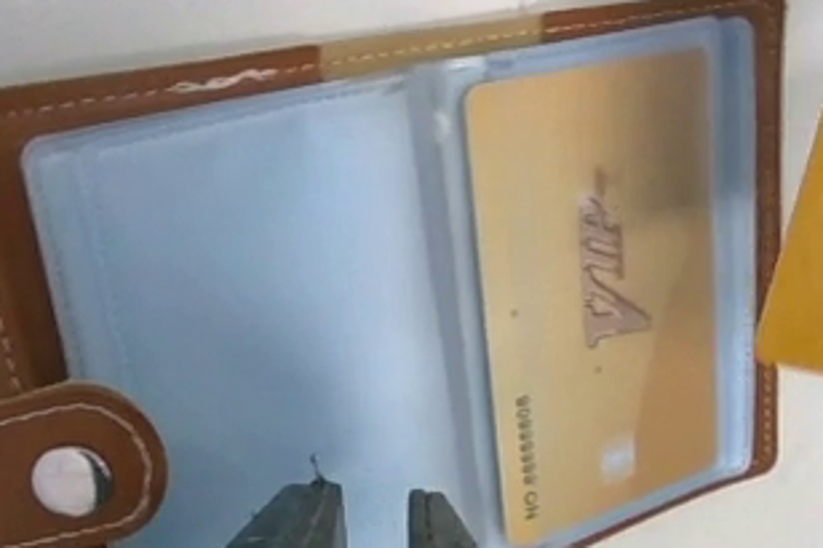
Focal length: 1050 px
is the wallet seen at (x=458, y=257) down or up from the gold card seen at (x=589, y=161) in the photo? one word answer down
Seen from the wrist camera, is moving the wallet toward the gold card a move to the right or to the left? right
